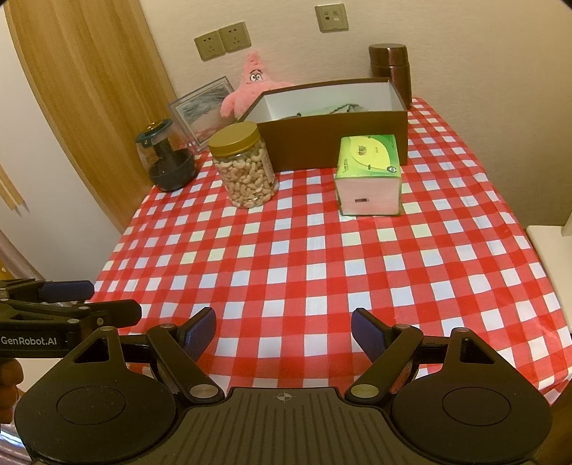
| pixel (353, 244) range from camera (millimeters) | 394 |
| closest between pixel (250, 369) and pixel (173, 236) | pixel (250, 369) |
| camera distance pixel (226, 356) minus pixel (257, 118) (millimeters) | -333 |
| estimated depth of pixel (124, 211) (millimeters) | 594 |
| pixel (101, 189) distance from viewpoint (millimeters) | 520 |
